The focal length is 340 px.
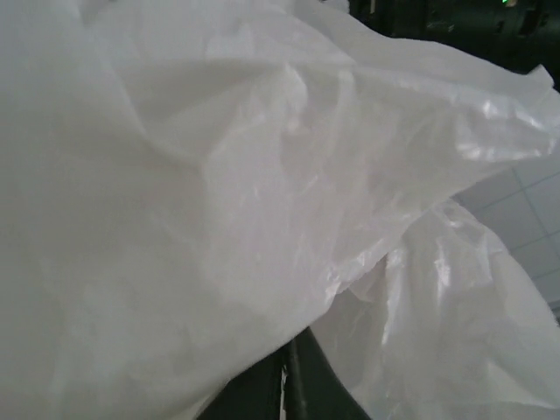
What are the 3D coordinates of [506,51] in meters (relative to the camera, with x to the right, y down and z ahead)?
(0.125, -0.088, 0.186)

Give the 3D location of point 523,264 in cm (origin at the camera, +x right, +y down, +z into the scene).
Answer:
(41.7, 9.0, 57.7)

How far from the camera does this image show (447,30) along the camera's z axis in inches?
6.89

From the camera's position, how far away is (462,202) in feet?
1.84

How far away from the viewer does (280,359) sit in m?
0.07

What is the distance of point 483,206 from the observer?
554 mm

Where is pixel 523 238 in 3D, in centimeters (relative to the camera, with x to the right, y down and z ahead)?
(40.3, 4.4, 55.9)

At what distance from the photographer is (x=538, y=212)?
53.4 centimetres

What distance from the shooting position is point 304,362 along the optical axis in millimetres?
65

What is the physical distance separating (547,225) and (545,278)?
104mm

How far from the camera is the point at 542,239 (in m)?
0.55

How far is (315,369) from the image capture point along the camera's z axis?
63 millimetres

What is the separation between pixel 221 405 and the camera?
0.05m
